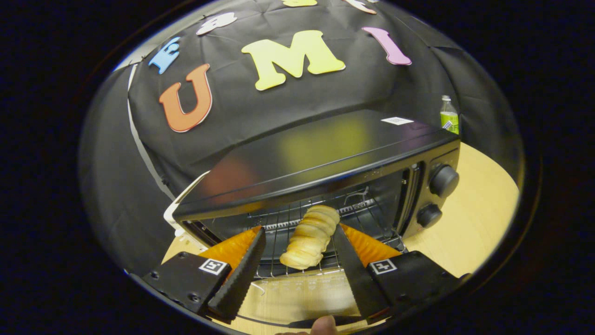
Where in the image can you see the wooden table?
(473, 210)

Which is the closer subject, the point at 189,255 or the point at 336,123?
the point at 189,255

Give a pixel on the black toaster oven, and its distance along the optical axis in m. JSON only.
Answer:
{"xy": [325, 153], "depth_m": 0.134}

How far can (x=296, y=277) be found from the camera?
0.191m

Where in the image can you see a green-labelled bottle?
(448, 117)

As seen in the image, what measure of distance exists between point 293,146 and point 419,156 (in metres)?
0.136

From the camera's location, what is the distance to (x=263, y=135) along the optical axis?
1.627ft

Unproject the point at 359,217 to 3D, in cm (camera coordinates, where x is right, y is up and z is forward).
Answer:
(9.9, -8.4, 23.6)

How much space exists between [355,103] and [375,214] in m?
0.430

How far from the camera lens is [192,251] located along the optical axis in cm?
28.3

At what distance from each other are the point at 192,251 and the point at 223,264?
1.258ft

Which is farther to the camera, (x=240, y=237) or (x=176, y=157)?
(x=176, y=157)

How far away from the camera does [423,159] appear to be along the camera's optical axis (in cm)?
9.3

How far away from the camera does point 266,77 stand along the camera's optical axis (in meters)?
0.423

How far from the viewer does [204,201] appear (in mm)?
126

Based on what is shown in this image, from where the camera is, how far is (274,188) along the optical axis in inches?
4.28

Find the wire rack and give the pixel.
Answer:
(278, 228)

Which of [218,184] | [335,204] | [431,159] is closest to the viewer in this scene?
[431,159]

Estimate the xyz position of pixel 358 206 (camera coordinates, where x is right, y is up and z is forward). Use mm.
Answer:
(102, -67, 254)

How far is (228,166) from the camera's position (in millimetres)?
198
